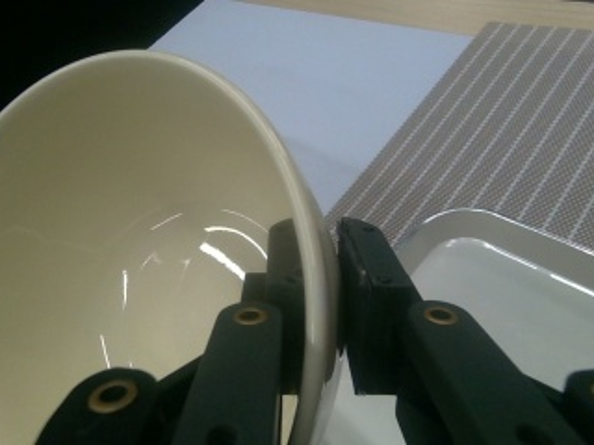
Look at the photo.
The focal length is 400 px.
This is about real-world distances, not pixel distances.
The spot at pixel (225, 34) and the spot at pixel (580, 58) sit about 36.2cm from each other.
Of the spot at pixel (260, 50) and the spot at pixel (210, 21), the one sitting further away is the spot at pixel (210, 21).
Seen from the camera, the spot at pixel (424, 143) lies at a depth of 28.1cm.
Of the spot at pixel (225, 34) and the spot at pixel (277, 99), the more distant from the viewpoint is the spot at pixel (225, 34).
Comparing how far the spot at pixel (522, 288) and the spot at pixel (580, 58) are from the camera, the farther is the spot at pixel (580, 58).
